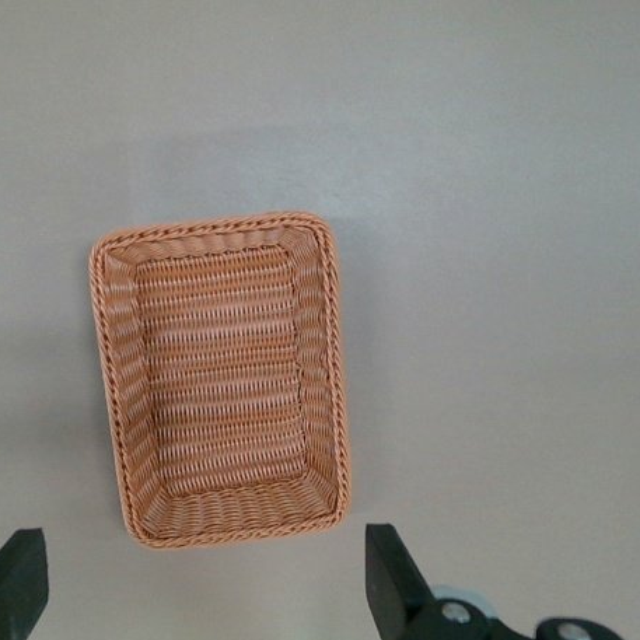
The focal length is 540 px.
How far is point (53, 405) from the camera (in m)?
0.616
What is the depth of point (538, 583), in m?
0.676
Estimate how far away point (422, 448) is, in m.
0.641
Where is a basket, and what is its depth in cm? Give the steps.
Pixel: (216, 311)
Endpoints: (207, 221), (243, 540)
Size in pixels = sqrt((243 - 207)^2 + (540 - 221)^2) = 321 px
Actual size ≈ 34.1 cm
Depth = focal length * actual size / size in pixels = 540 * 34.1 / 321 = 57.4 cm
